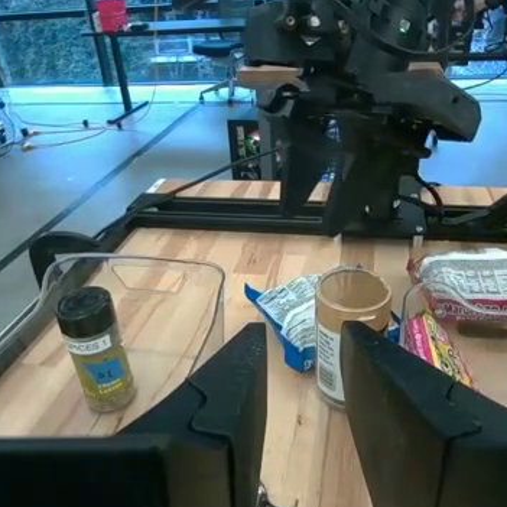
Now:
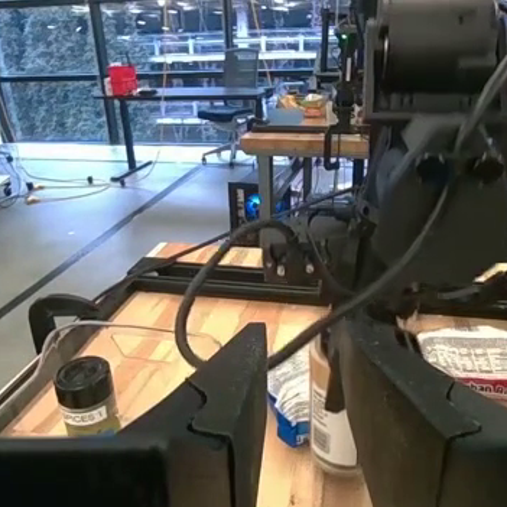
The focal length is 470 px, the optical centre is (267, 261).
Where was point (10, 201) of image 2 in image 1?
[6, 148]
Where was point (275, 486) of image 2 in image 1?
[282, 407]
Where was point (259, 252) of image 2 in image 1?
[260, 184]
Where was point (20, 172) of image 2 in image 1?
[14, 118]
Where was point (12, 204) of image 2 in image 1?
[8, 151]
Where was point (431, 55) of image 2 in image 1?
moved
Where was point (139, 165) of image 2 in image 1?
[135, 106]
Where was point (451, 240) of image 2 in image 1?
moved
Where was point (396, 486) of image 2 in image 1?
on the gripper
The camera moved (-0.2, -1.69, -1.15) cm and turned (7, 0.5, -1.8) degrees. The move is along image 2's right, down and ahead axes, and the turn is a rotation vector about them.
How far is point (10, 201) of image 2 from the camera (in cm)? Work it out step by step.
Same point in image 1: (6, 148)
Lens distortion: small
Without the rotation = (6, 148) rotated by (-7, -0.5, 1.8) degrees = (9, 199)
Shift in y = 199 - 201 = -2 px, too small to triangulate
Depth by eye ≈ 413.5 cm
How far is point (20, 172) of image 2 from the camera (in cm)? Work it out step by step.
Same point in image 1: (14, 118)
Lens distortion: small
Without the rotation = (14, 118) rotated by (-7, -0.5, 1.8) degrees = (20, 171)
Shift in y = 171 - 172 = -1 px, too small to triangulate
Depth by eye ≈ 469.0 cm
